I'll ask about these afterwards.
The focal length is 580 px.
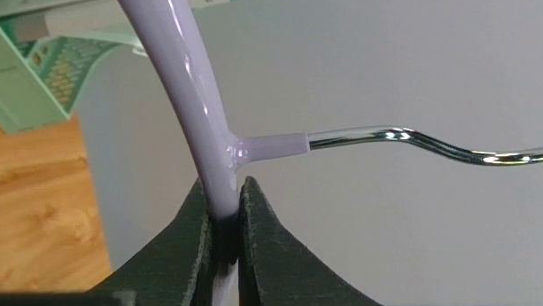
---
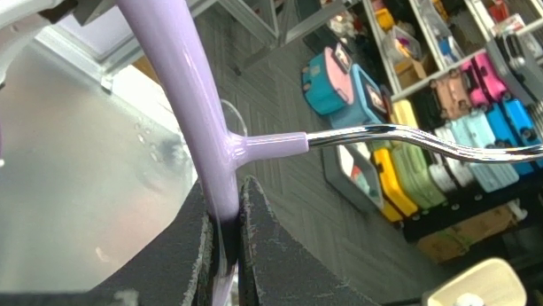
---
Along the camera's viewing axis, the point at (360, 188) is 3.811 m out.
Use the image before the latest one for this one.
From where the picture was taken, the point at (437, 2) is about 0.680 m away.
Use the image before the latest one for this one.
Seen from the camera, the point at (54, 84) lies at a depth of 0.683 m.
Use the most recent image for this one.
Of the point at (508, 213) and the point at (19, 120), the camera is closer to the point at (19, 120).
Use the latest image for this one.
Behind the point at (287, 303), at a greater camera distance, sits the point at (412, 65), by 4.558 m.
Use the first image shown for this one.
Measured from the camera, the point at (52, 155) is 0.720 m away.
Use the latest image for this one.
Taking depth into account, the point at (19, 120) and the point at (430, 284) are 4.042 m apart.
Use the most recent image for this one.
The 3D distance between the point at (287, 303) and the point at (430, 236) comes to 4.369 m.
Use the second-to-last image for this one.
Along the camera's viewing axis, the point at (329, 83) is 0.727 m out.
